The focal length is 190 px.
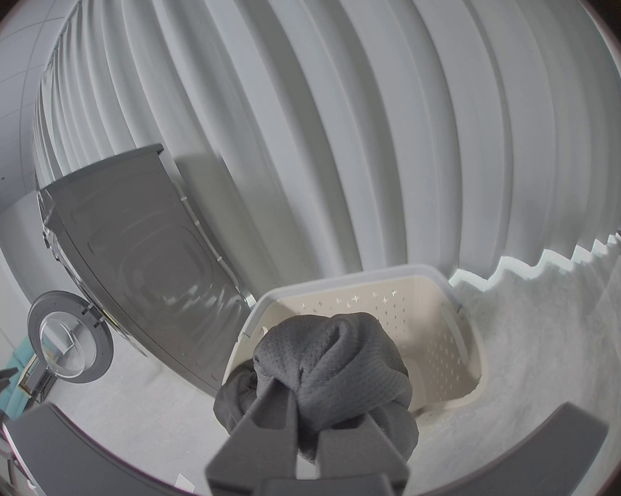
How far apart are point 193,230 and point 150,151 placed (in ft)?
0.998

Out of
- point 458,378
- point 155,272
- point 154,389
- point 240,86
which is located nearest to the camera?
point 458,378

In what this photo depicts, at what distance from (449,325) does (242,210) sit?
69.6 centimetres

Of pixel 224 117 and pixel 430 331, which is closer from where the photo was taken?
pixel 430 331

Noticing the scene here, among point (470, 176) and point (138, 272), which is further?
point (470, 176)

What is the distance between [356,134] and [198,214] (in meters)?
0.583

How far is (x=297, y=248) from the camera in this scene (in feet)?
2.508

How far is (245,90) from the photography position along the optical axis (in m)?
0.498

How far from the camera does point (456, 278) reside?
66.0 cm

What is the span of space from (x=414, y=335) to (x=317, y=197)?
18.75 inches

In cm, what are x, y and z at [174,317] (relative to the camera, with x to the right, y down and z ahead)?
(-39.9, 20.2, 45.4)

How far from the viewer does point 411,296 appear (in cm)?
35.9

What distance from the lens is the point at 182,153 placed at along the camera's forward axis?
1.892 ft

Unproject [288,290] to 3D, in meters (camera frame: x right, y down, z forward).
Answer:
(-0.048, 0.093, 0.409)

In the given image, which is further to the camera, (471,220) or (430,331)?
(471,220)

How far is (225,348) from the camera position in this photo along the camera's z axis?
1.952 feet

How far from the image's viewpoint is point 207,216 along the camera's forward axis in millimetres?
679

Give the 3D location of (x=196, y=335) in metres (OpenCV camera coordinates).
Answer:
(-0.363, 0.279, 0.507)

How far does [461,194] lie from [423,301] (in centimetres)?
41.5

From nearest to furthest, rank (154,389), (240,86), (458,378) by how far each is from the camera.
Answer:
(458,378) < (240,86) < (154,389)

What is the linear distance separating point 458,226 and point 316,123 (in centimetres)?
56.6

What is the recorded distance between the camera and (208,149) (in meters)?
0.619

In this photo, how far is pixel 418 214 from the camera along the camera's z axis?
22.76 inches
